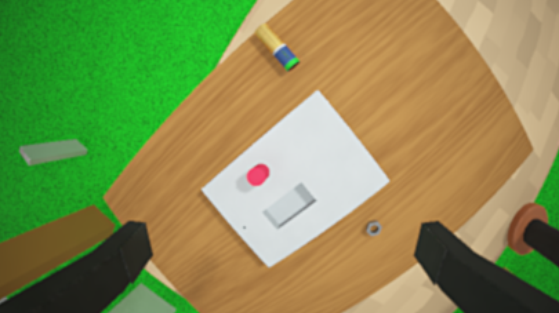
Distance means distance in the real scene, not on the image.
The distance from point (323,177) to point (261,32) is 20.0 centimetres.
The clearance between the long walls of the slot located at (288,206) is 3.2 centimetres.
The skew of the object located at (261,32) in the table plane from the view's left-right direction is 51°.
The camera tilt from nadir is 12°.
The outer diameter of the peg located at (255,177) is 2.2 centimetres.
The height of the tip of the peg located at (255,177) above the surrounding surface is 3.0 centimetres.
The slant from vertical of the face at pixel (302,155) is 90°.
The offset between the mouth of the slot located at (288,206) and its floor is 2.0 centimetres.
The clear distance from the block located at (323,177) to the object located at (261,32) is 4.4 centimetres.
